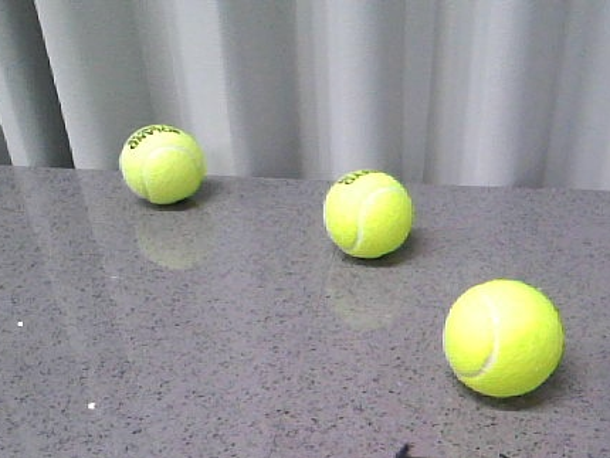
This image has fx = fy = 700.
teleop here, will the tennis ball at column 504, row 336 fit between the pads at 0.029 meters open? No.
